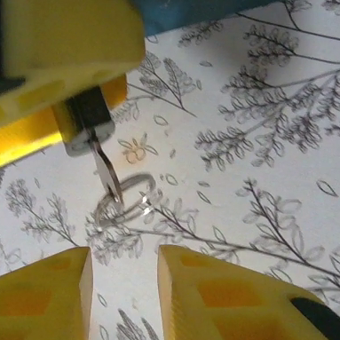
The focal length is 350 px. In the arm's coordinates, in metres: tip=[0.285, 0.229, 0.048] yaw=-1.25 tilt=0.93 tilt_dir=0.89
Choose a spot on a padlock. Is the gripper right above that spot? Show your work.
Padlock: pixel (89, 125)
Going straight down, the gripper lands at: (182, 257)
Gap right in the picture: about 0.005 m (measured parallel to the ground, though from here the point appears left of the landing spot)
Gap up in the picture: about 0.032 m
Picture right, in the arm's axes = (cos(yaw), sin(yaw)) = (cos(-1.25), sin(-1.25)) = (0.315, -0.949)
Picture up, in the arm's axes = (-sin(yaw), cos(yaw)) = (0.949, 0.315)
Move = gap right * picture right + gap up * picture up = 0.005 * (0.315, -0.949) + 0.032 * (0.949, 0.315) = (0.032, 0.005) m
New position = tip + move = (0.285, 0.229) + (0.032, 0.005) = (0.317, 0.234) m
Length of the move = sqrt(0.032^2 + 0.005^2) = 0.032 m
Lined up (within 0.02 m)? 0.032 >= 0.02, so no
